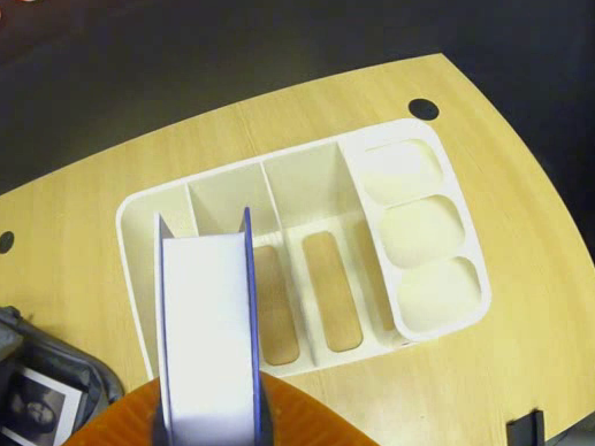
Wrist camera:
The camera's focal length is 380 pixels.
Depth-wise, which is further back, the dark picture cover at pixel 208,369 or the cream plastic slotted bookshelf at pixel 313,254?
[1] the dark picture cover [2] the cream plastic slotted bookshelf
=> 2
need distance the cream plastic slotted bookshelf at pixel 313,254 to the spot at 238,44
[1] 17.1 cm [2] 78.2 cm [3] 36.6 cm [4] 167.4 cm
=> 3
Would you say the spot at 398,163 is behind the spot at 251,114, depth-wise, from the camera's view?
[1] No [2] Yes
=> 1
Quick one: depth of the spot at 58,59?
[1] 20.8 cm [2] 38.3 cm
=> 2
